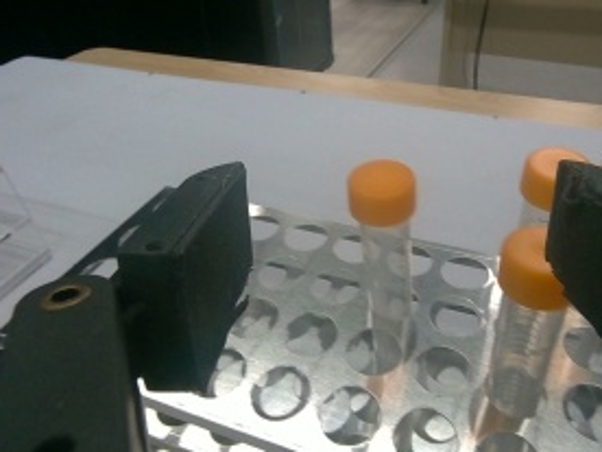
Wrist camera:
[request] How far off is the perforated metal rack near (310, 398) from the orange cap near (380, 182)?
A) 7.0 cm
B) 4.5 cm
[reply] A
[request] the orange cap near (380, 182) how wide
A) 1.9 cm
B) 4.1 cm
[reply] A
